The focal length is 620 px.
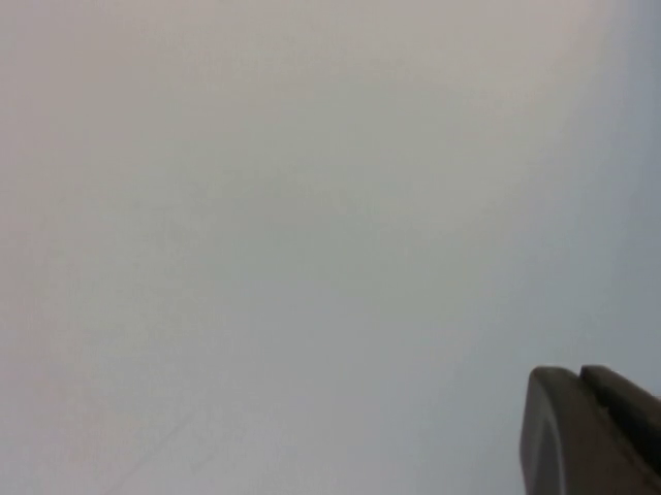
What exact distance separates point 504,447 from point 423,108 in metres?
0.313

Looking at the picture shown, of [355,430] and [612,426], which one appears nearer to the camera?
[612,426]

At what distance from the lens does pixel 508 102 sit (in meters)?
0.499

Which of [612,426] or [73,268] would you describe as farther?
[73,268]

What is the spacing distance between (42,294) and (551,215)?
44.2 cm

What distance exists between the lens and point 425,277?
53.7 centimetres

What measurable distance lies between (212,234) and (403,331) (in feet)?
0.614

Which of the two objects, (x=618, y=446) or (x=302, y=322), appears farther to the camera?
(x=302, y=322)

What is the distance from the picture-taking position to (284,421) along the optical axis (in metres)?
0.573

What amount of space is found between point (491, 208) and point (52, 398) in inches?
16.83

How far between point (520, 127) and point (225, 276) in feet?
0.900

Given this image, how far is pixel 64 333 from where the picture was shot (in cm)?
55.8

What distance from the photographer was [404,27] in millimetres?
483

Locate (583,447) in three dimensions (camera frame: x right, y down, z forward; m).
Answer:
(0.034, 0.025, 0.082)

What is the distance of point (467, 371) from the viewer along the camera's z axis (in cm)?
56.0

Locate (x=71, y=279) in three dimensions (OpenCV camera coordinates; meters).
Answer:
(-0.221, 0.021, 0.545)

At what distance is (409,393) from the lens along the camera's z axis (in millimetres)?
567

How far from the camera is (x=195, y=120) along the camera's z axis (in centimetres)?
50.6

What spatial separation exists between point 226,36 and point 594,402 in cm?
45.3

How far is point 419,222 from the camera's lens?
1.720 feet

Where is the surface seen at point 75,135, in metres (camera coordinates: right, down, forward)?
(-0.204, -0.098, 0.511)
